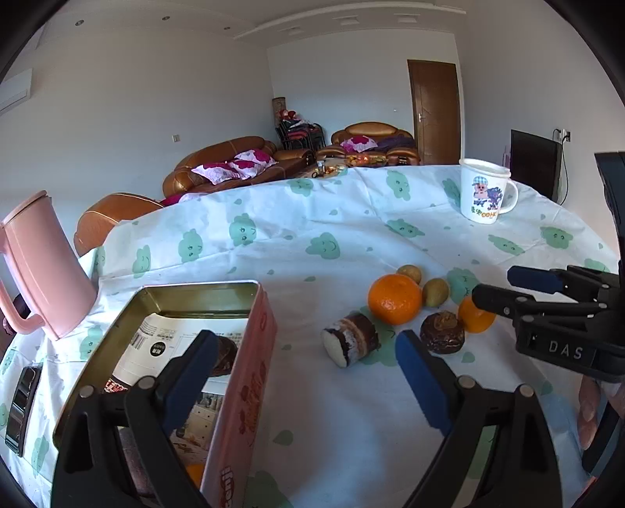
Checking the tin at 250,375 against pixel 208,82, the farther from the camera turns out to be pixel 208,82.
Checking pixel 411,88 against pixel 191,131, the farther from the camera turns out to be pixel 411,88.
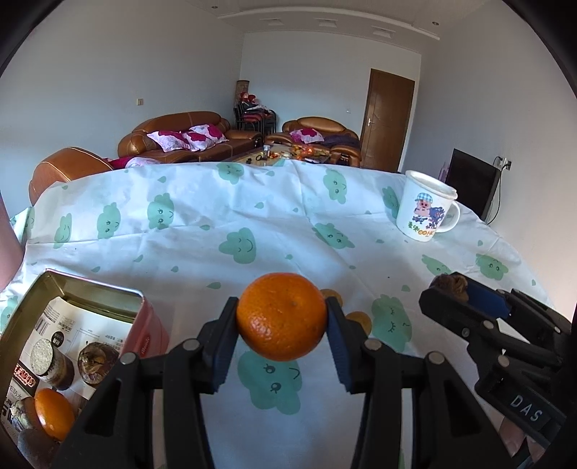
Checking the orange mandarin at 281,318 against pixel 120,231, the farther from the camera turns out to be pixel 120,231.
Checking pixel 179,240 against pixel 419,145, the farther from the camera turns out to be pixel 419,145.
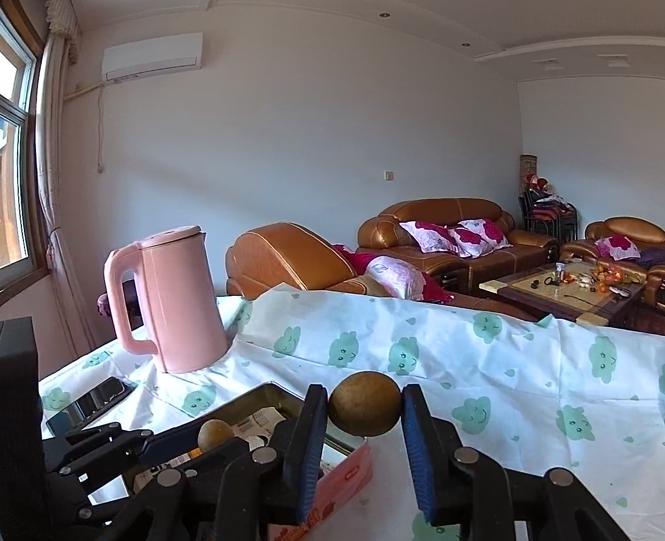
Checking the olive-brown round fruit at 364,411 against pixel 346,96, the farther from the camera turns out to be pixel 346,96.
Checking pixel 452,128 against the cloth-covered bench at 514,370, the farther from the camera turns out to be pixel 452,128.
